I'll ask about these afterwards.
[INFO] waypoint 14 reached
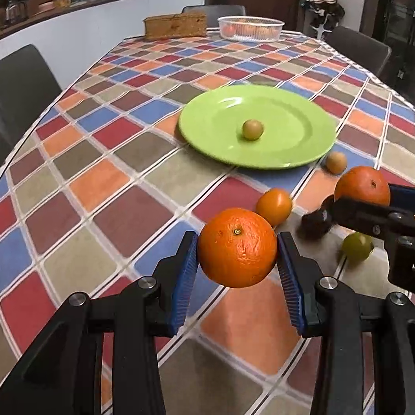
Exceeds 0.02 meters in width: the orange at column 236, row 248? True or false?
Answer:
true
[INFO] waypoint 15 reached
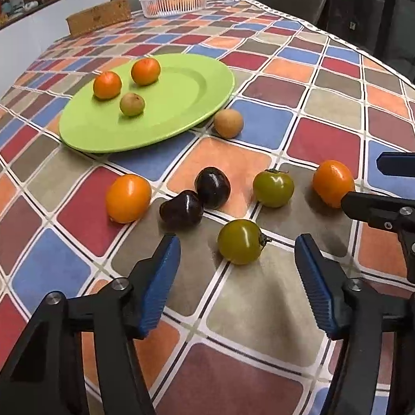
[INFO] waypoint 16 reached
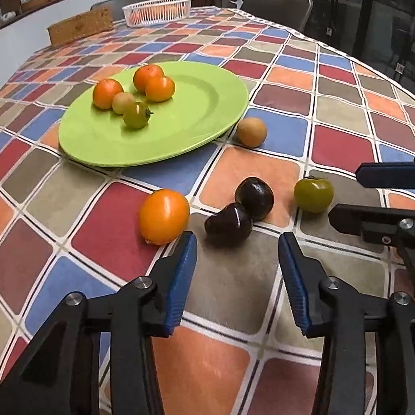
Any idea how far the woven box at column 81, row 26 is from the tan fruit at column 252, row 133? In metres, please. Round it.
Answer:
0.84 meters
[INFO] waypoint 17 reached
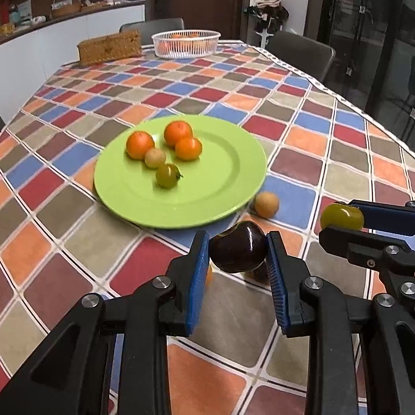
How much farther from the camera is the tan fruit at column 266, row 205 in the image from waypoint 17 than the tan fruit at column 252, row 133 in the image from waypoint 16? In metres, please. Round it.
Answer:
0.04 meters
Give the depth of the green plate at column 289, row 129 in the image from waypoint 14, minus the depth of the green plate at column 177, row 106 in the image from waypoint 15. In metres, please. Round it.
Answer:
0.08 meters
